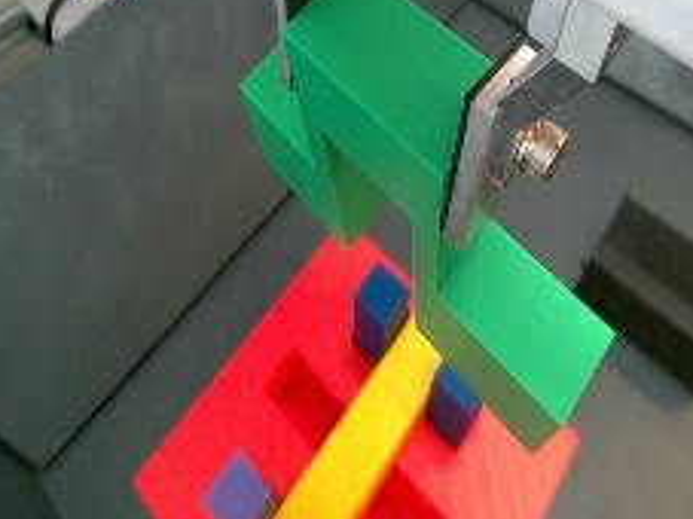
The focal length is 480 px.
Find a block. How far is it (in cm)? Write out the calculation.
Location: (383, 300)
Endpoints: (358, 341), (398, 280)
Span in pixels = sqrt((398 - 358)^2 + (341 - 280)^2) = 73 px
True span ≈ 5.3 cm
Depth = focal length * true span / span in pixels = 480 * 5.3 / 73 = 34.8 cm
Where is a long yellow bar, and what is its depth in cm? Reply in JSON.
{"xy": [322, 511], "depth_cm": 30.1}
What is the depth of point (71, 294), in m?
0.404
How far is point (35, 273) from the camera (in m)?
0.389
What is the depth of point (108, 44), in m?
0.414
